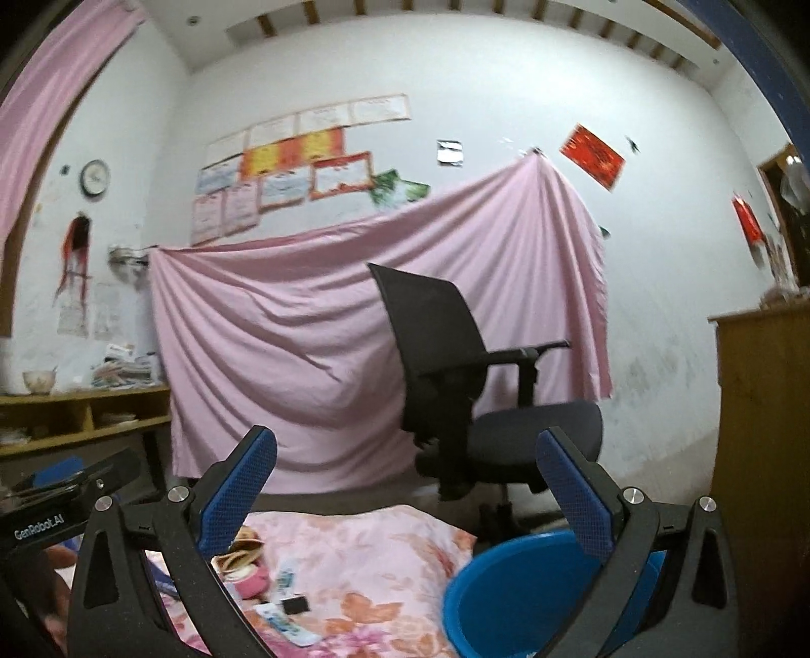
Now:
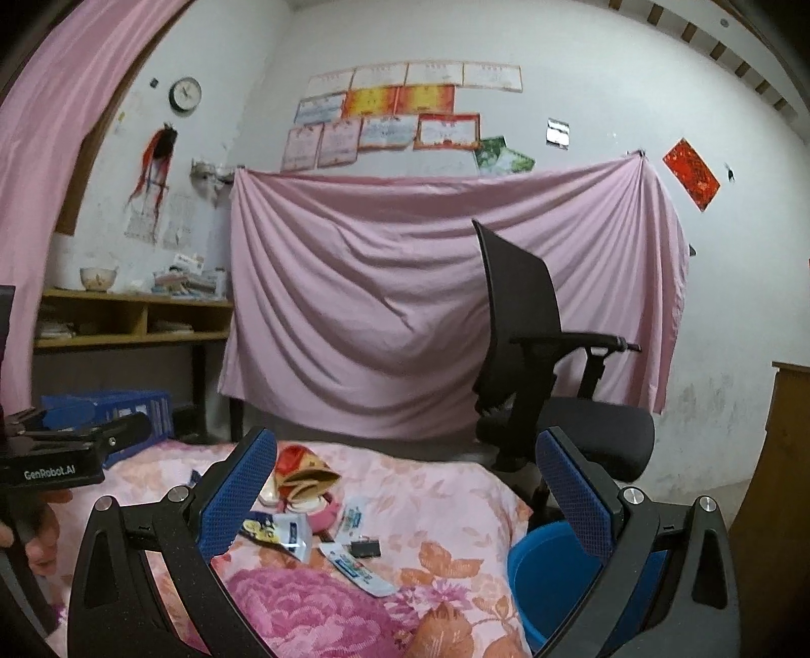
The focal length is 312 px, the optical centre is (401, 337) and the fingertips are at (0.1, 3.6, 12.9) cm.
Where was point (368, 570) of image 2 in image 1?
[297, 624]
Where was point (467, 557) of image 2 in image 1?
[386, 601]
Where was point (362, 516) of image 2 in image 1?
[294, 575]
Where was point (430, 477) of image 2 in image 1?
[353, 529]
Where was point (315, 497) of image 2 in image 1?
[246, 565]
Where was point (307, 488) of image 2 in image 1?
[238, 558]
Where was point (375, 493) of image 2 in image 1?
[305, 553]
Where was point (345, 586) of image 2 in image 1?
[276, 639]
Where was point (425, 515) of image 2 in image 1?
[348, 567]
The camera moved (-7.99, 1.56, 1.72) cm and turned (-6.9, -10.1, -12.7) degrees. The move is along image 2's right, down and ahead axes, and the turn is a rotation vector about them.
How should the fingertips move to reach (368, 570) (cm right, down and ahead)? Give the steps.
In image 1: (297, 624)
Lens distortion: too large to triangulate
Depth by eye: about 19.7 cm
Right of the camera: about -2.6 cm
Down from the camera: about 18.6 cm
Offset = (right, down, depth) - fingertips = (-2.6, 18.6, 19.7) - (0.1, 3.6, 12.9) = (-2.7, 15.0, 6.8) cm
Between the fingers? no
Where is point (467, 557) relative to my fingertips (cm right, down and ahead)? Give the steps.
In image 1: (386, 601)
Lens distortion: too large to triangulate
Depth by eye: about 21.4 cm
Right of the camera: about 5.6 cm
Down from the camera: about 18.8 cm
Offset = (right, down, depth) - fingertips = (5.6, 18.8, 21.4) - (0.1, 3.6, 12.9) = (5.5, 15.2, 8.5) cm
Between the fingers? no
